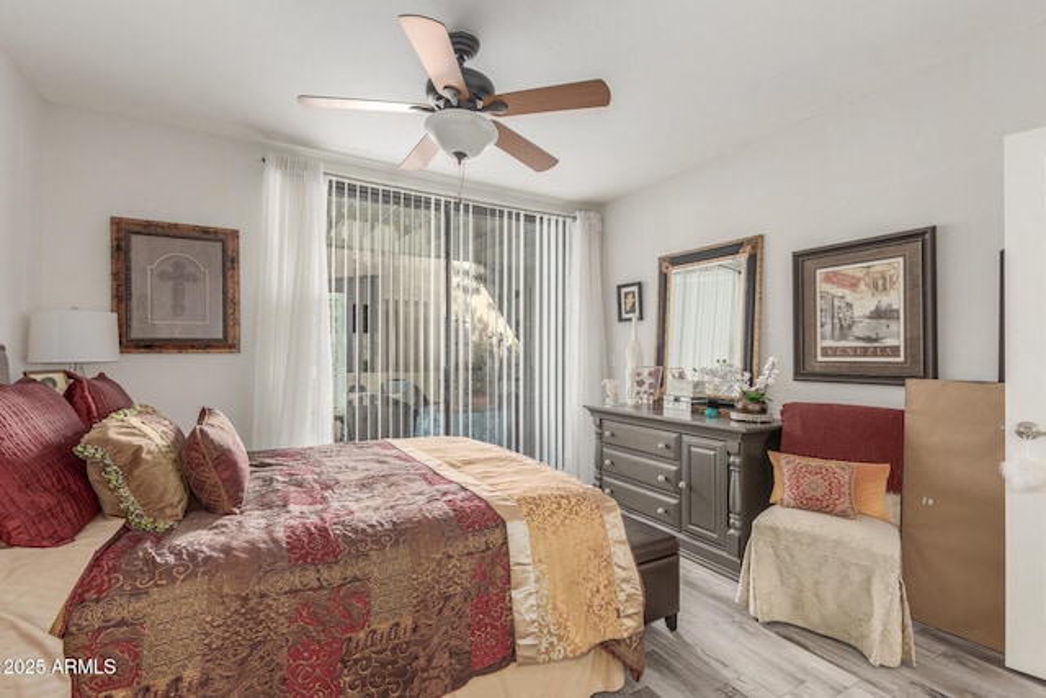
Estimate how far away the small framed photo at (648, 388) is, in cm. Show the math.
Opposite edges: (648, 366), (648, 405)
Real span ≈ 30.3 cm
Span in pixels = 405 - 366 = 39 px
Focal length ≈ 510 px
Distance = focal length * real span / span in pixels = 510 * 30.3 / 39 = 396.2 cm
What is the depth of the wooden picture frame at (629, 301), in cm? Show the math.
Opposite edges: (629, 282), (629, 321)
Real span ≈ 34.3 cm
Span in pixels = 321 - 282 = 39 px
Distance = focal length * real span / span in pixels = 510 * 34.3 / 39 = 448.5 cm
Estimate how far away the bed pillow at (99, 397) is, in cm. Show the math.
Opposite edges: (67, 371), (101, 420)
Real span ≈ 23.5 cm
Span in pixels = sqrt((101 - 67)^2 + (420 - 371)^2) = 60 px
Distance = focal length * real span / span in pixels = 510 * 23.5 / 60 = 199.8 cm
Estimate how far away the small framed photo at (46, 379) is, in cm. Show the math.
Opposite edges: (23, 372), (66, 390)
Real span ≈ 22.9 cm
Span in pixels = sqrt((66 - 23)^2 + (390 - 372)^2) = 47 px
Distance = focal length * real span / span in pixels = 510 * 22.9 / 47 = 248.5 cm
